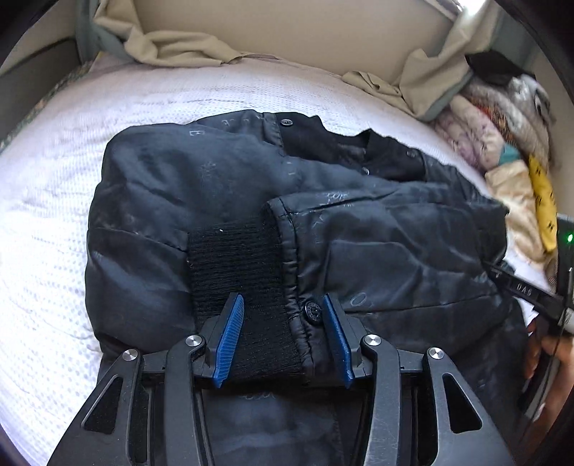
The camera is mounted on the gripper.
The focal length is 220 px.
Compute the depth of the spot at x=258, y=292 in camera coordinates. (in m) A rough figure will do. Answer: Approximately 0.12 meters.
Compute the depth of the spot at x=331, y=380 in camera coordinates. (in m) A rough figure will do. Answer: Approximately 0.10 meters.
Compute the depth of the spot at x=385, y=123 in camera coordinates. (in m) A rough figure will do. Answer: Approximately 0.41 meters.
